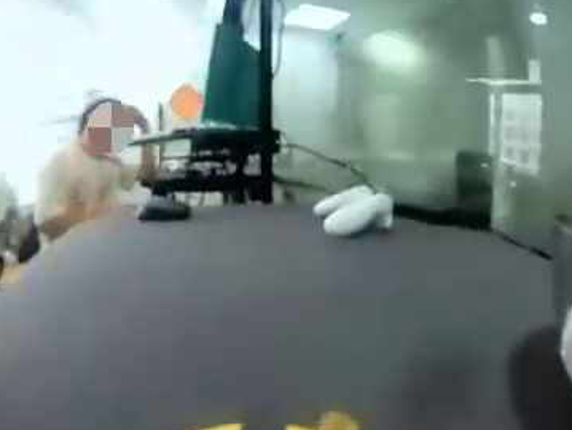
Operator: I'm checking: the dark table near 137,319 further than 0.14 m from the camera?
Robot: Yep
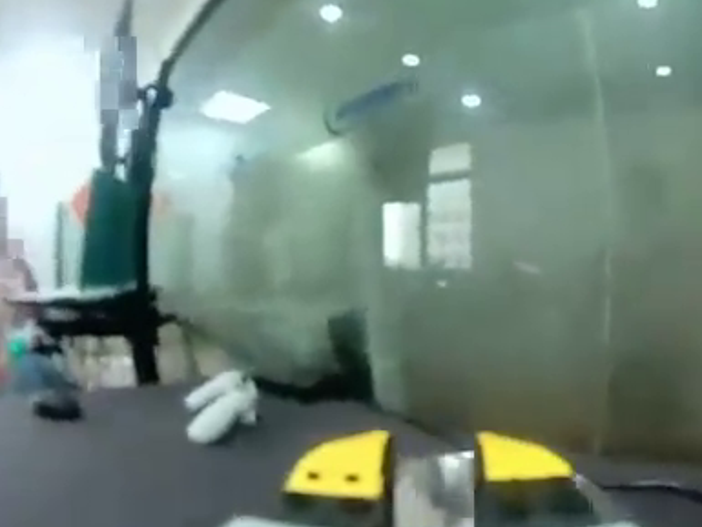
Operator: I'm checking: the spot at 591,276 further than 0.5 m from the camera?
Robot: Nope
